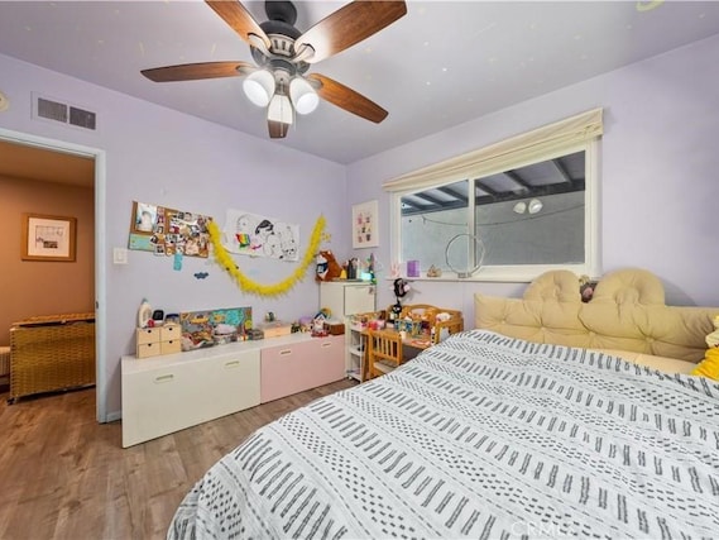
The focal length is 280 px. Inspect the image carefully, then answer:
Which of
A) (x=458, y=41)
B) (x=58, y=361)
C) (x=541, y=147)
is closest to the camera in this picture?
(x=458, y=41)

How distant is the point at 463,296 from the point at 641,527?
192cm

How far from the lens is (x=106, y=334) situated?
210cm

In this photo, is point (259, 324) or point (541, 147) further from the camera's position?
point (259, 324)

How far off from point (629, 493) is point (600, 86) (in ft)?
7.14

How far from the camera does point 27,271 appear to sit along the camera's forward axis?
3.09 meters

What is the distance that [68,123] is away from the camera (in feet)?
6.42

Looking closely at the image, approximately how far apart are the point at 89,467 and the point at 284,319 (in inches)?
66.1

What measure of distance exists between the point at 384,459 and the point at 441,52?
6.45 feet

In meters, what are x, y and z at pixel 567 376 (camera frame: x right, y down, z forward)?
(0.90, 0.46, 1.22)

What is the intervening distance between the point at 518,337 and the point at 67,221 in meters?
4.77

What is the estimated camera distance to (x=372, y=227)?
3.14 m

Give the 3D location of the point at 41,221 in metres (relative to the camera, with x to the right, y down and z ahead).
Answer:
(-3.52, -0.53, 3.16)

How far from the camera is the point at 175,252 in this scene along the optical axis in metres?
2.36

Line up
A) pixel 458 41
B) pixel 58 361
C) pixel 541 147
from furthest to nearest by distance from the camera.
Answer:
pixel 58 361
pixel 541 147
pixel 458 41

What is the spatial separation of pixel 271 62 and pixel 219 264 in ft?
5.70

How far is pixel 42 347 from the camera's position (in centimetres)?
257

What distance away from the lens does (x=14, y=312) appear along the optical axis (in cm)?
303

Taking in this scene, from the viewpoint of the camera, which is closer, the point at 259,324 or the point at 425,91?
the point at 425,91

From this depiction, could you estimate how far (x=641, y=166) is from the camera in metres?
1.62

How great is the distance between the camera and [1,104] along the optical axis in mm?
1754

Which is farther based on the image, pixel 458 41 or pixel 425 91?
pixel 425 91

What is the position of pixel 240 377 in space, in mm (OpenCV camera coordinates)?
(-948, 856, 2273)
